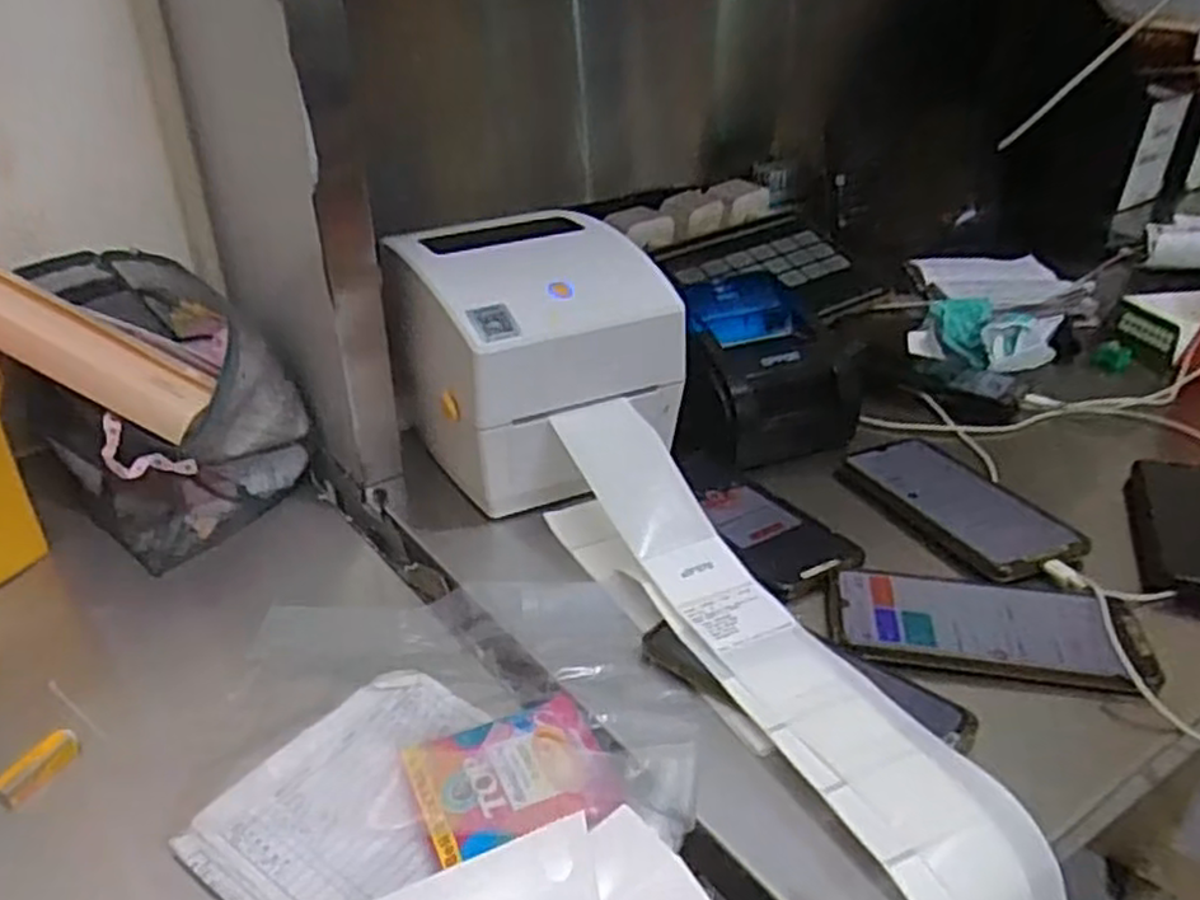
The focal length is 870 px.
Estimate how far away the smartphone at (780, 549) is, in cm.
61.9
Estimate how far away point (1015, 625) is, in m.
0.520
